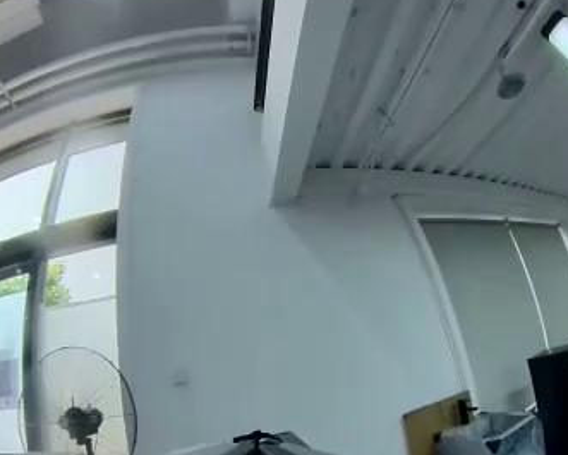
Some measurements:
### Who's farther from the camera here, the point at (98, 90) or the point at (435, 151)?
point at (98, 90)

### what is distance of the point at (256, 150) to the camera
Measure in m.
2.36

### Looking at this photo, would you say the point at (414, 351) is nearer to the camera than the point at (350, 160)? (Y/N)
Y

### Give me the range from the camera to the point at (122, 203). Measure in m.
1.85

